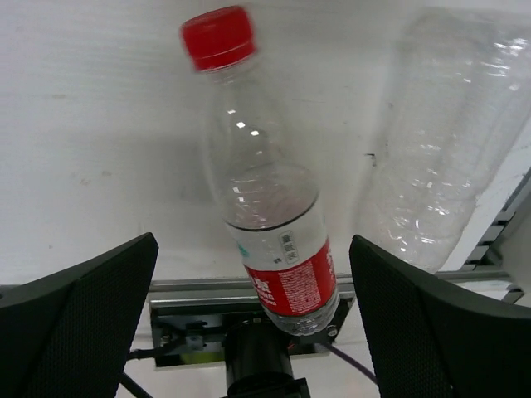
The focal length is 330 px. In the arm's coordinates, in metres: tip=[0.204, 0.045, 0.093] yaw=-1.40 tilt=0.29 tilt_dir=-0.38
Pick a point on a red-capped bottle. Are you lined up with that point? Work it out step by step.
Red-capped bottle: at (266, 195)
Where the gripper would land: (244, 197)
Error right in the image ≈ 0.012 m
Error up in the image ≈ 0.001 m
Image right, in the arm's axes = (cos(yaw), sin(yaw)) = (cos(-1.40), sin(-1.40)) = (0.170, -0.985)
Image up, in the arm's axes = (-sin(yaw), cos(yaw)) = (0.985, 0.170)
Move = error right × image right + error up × image up = 0.012 × (0.170, -0.985) + 0.001 × (0.985, 0.170) = (0.003, -0.012) m
New position = tip + move = (0.204, 0.045) + (0.003, -0.012) = (0.207, 0.033) m
Distance to move = √(0.003² + (-0.012)²) = 0.012 m
Lined up (within 0.02 m)? 0.012 < 0.02, so yes
